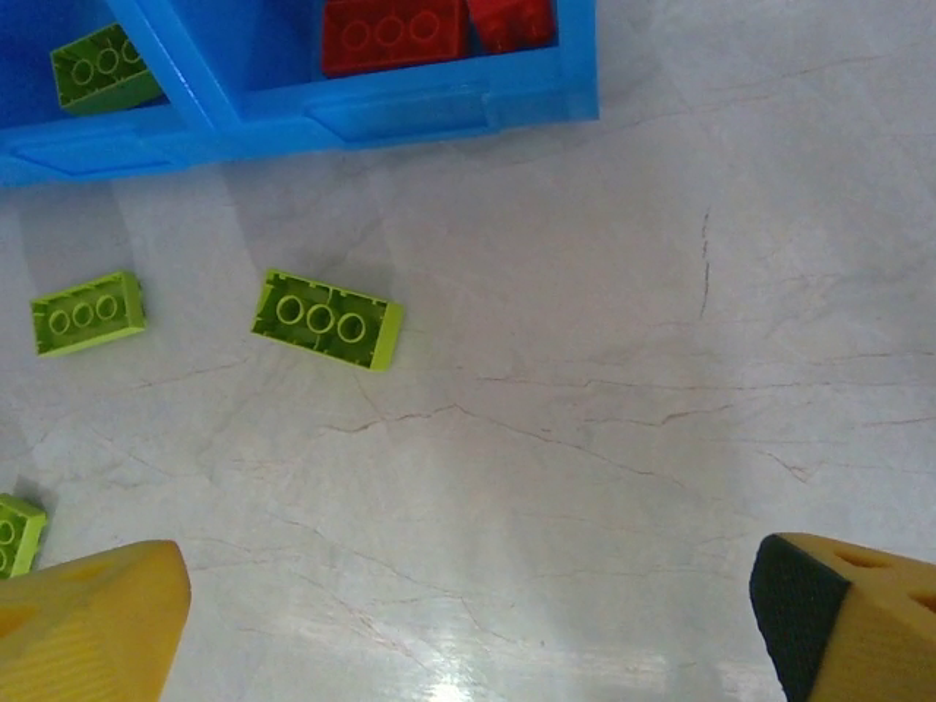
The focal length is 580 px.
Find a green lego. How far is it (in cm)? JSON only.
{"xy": [353, 328], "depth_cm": 26.3}
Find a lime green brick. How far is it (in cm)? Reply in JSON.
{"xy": [103, 76], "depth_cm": 29.7}
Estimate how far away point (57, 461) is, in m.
0.320
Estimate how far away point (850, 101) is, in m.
0.227
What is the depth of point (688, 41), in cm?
24.3
